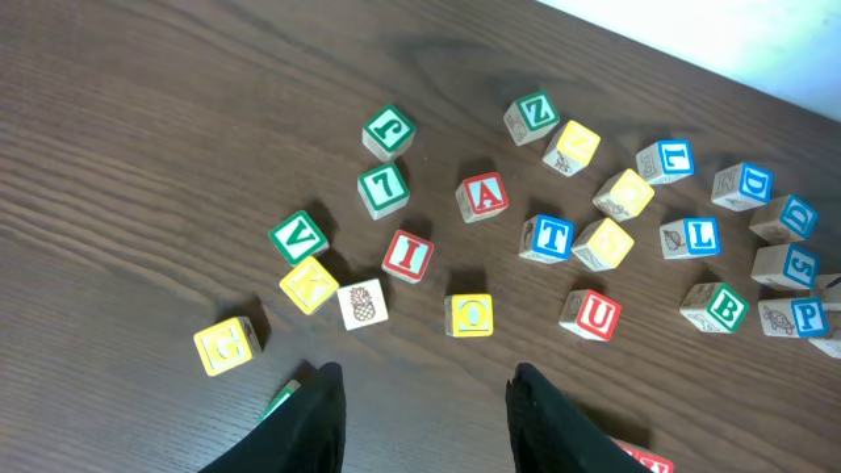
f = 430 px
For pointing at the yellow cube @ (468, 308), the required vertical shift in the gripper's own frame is down.
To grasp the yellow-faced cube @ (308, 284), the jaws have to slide left.
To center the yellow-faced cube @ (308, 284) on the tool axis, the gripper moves 3 in left and 3 in down.
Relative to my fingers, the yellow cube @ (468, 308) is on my right.
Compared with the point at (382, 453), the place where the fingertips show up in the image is higher.
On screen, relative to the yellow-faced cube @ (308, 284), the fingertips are lower.
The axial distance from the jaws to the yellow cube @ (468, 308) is 7 in.
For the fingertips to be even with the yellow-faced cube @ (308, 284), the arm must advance 7 in.
